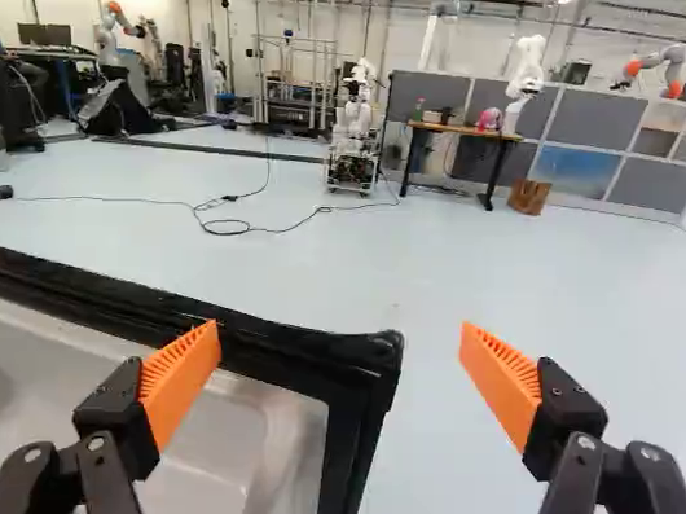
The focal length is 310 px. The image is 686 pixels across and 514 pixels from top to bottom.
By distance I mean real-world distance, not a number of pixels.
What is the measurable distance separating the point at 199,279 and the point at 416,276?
1.224 meters

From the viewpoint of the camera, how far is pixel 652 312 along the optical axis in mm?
1821

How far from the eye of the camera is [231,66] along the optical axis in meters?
8.153

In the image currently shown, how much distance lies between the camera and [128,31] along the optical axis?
4.632 meters

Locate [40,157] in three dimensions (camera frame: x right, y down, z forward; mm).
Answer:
(-3237, -1067, 3250)

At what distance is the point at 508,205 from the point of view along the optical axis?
136.82 inches

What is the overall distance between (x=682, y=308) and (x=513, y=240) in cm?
110.4

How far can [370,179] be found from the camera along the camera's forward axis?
3.084 meters

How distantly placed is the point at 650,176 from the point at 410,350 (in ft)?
12.952

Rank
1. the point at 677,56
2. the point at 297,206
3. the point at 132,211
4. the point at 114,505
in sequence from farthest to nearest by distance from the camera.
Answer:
the point at 677,56 → the point at 297,206 → the point at 132,211 → the point at 114,505

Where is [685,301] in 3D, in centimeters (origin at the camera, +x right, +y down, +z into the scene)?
(226.5, 29.2, 198.6)

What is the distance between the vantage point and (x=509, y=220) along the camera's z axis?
3032 millimetres

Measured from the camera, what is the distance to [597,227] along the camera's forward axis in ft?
10.305

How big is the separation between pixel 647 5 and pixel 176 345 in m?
10.156

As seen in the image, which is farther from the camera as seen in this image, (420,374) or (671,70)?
(671,70)

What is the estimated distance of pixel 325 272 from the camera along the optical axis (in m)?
1.804

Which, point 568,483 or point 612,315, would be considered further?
point 612,315

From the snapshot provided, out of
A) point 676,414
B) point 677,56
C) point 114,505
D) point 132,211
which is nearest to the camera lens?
point 114,505

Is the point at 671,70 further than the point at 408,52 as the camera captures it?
No

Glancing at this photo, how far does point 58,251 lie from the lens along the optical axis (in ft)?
5.495

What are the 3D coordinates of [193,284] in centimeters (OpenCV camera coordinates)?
(-75.3, 14.0, 155.5)

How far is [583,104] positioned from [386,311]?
3.426 meters

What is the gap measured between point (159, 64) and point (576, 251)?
866.4cm
